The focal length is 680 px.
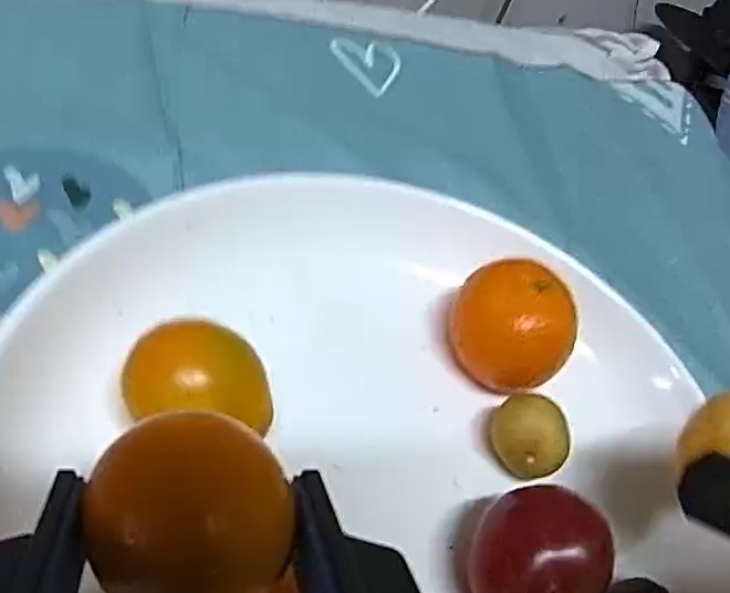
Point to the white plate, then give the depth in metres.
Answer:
(363,255), 0.247 metres

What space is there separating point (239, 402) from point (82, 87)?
0.594 ft

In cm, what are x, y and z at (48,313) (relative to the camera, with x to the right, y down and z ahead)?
(-8.5, 0.4, 16.9)

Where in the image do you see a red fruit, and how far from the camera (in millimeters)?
(542, 559), 164 millimeters

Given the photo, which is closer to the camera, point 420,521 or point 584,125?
point 420,521

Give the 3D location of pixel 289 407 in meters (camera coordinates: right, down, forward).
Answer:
(-0.023, 0.034, 0.208)

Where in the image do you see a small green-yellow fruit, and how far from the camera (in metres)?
(529,434), 0.208 metres

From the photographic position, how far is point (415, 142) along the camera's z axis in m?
0.329

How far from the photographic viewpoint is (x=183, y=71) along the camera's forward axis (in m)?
0.298

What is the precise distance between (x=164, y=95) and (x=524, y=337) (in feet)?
0.597

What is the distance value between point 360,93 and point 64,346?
0.745 ft

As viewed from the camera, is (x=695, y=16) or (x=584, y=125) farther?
(x=695, y=16)

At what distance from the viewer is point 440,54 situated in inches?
15.87

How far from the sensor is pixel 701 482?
0.157 meters

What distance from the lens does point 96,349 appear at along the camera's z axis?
0.182 meters

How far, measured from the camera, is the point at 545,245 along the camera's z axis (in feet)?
0.855

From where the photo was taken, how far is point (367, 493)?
0.199 m

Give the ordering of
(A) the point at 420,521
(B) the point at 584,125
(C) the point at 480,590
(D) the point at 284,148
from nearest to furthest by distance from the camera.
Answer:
(C) the point at 480,590 → (A) the point at 420,521 → (D) the point at 284,148 → (B) the point at 584,125

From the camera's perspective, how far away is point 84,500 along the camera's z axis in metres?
0.100

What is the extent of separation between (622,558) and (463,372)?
88 mm
